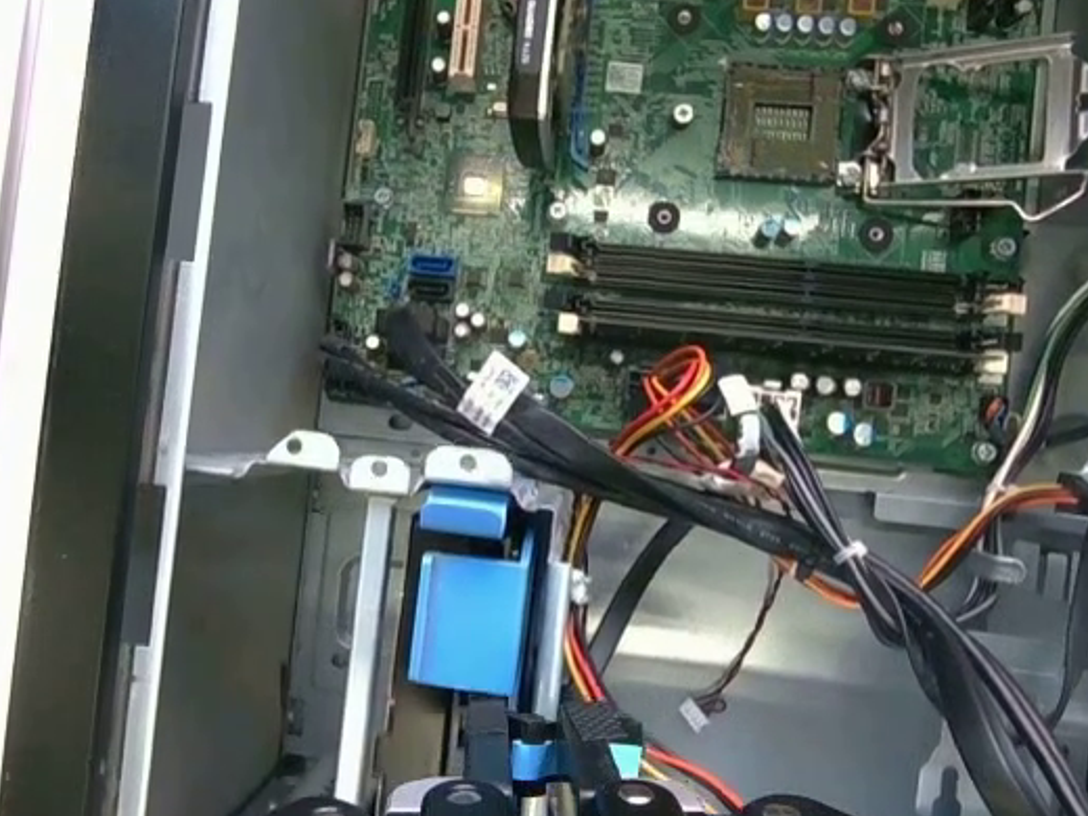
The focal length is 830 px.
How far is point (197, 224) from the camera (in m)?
0.164
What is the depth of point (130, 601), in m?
0.161
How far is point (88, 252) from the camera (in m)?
0.159
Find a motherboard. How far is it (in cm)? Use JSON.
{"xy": [647, 134], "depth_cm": 30.5}
